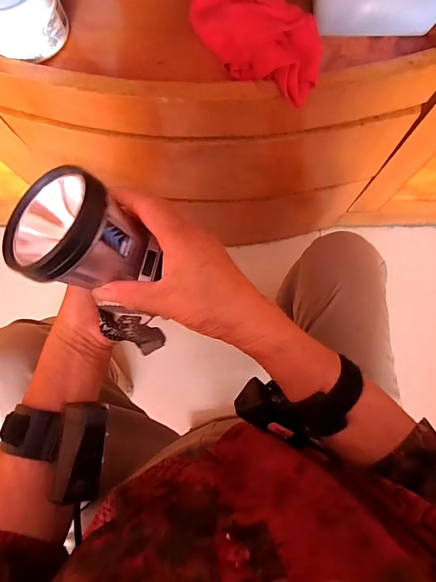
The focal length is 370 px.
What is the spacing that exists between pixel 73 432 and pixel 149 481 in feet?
0.30

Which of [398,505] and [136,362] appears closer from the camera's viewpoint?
[398,505]

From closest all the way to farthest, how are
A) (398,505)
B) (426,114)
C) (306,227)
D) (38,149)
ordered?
(398,505) < (426,114) < (38,149) < (306,227)

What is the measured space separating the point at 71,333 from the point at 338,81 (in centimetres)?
37.4

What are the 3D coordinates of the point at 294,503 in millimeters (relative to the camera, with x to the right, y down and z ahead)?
(50, 138, 245)

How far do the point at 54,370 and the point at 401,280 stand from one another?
3.351 feet

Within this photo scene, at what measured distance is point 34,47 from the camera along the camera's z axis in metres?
0.39

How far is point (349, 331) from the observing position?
0.41 metres

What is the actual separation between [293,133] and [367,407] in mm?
336

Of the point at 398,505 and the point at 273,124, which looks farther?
the point at 273,124

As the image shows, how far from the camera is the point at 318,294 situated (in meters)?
0.43

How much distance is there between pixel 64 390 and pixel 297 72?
1.233 feet

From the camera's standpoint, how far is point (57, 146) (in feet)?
1.72

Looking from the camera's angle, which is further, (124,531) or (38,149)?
(38,149)

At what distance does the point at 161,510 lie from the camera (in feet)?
0.86

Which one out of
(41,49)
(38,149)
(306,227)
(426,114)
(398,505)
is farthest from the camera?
(306,227)

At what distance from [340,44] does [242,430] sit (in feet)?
1.42

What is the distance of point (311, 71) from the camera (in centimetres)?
36.6

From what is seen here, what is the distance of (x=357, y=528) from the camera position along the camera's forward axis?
0.21m

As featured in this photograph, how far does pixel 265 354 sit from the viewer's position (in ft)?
0.88

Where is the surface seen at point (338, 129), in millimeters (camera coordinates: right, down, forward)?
(157, -211, 464)

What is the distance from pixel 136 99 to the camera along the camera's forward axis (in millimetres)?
401

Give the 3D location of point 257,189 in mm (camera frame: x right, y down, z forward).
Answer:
(64, -165, 583)
